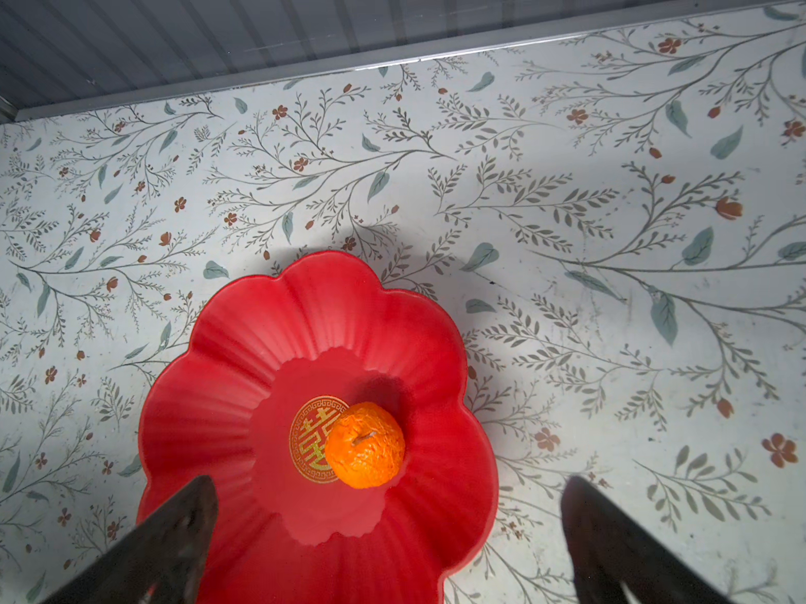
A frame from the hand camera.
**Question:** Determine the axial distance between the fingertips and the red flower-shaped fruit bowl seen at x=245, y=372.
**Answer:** 17.1cm more.

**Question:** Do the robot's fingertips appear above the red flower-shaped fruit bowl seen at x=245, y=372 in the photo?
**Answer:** No.

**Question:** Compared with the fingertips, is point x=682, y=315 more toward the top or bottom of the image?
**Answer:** Point x=682, y=315 is closer to the top edge than the fingertips.

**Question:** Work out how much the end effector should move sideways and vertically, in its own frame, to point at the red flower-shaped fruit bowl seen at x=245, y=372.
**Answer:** Move 11.8cm to the left and 9.3cm down.

